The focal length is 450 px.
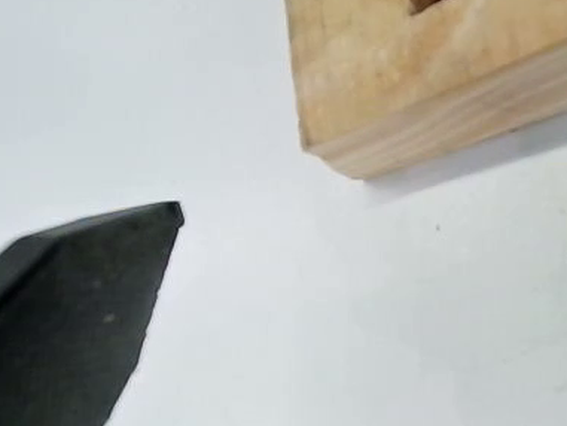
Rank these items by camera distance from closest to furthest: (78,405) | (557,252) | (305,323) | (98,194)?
(78,405), (557,252), (305,323), (98,194)

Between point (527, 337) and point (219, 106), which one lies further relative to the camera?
point (219, 106)

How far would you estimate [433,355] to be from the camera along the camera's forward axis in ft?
0.388

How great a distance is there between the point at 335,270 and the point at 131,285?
67 mm

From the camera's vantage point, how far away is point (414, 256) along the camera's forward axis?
124 millimetres

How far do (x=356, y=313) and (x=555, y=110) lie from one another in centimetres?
7.9

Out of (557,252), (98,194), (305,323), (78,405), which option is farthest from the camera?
(98,194)

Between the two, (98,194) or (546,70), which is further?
(98,194)

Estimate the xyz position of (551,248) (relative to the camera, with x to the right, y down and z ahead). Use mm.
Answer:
(66, 9, 103)

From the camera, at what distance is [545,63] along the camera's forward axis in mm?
87

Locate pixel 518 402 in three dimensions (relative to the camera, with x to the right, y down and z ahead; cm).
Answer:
(5.7, 4.6, 10.3)

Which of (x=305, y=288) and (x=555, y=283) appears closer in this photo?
(x=555, y=283)

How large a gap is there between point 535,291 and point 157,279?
8.7cm

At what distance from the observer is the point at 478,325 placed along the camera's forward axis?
0.367ft

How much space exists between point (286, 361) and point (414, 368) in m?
0.043

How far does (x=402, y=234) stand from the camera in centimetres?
12.8

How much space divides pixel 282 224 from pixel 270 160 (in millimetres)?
24

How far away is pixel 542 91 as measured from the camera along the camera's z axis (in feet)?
0.315

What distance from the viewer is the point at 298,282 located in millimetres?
148

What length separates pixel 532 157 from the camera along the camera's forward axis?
0.108 m

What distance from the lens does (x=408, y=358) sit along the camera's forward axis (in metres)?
0.123

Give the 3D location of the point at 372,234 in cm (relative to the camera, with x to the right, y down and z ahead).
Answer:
(2.7, 0.7, 13.3)
